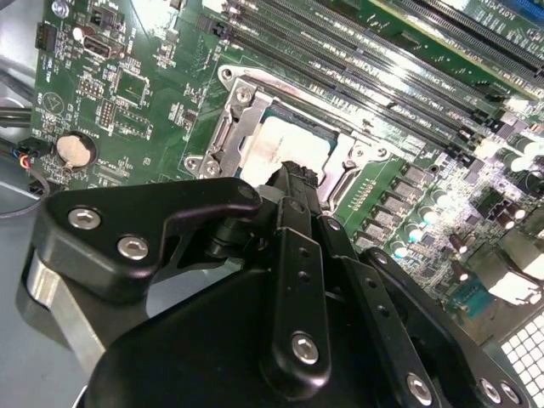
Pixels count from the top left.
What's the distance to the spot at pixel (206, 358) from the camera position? About 6.0 cm
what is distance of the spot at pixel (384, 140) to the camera About 18.4 cm
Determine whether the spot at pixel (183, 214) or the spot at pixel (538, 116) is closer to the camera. The spot at pixel (183, 214)
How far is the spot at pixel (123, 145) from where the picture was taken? About 19.8 cm
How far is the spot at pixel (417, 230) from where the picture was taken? About 20.0 cm
